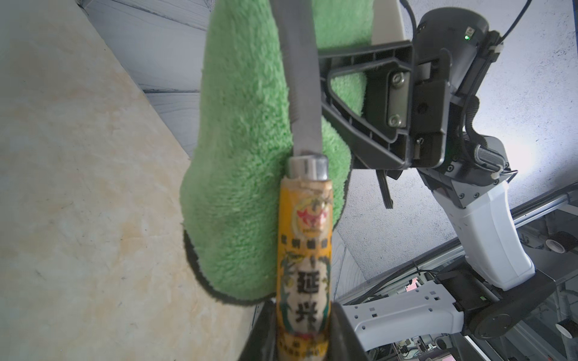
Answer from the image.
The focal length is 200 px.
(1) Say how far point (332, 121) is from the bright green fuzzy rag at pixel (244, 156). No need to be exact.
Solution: roughly 46 millimetres
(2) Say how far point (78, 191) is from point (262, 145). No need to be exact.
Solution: roughly 294 millimetres
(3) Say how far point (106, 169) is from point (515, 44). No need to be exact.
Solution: roughly 841 millimetres
